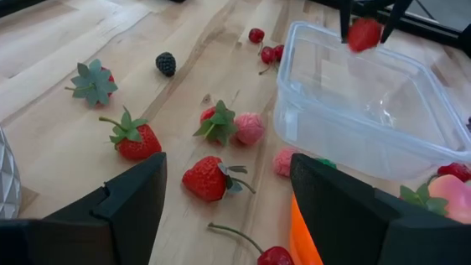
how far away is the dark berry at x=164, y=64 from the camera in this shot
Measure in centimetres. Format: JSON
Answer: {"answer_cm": 30.8}
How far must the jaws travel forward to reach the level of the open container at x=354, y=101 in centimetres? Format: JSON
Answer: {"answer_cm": 23.8}
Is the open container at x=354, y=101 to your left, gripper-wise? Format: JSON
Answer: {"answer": false}
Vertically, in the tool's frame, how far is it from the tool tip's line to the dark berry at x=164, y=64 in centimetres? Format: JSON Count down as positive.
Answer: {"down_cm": -0.5}
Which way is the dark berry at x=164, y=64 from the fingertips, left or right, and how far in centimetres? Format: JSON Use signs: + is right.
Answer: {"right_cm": -5.7}
